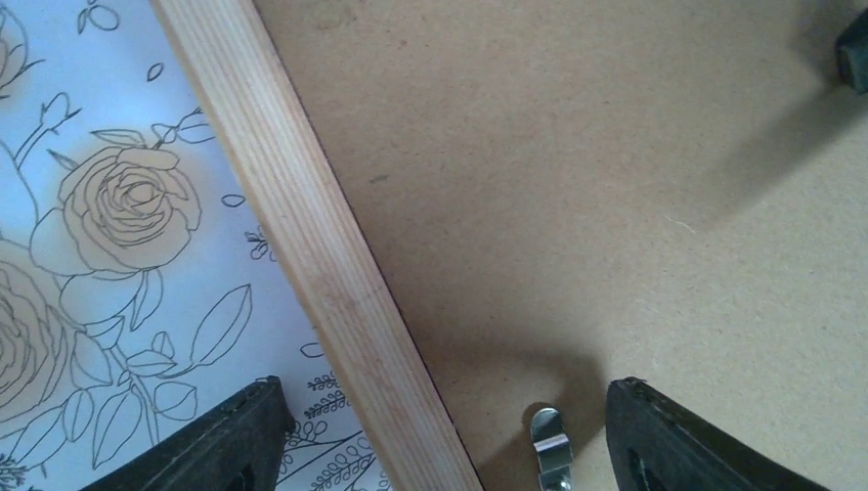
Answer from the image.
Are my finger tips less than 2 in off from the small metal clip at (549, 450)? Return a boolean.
true
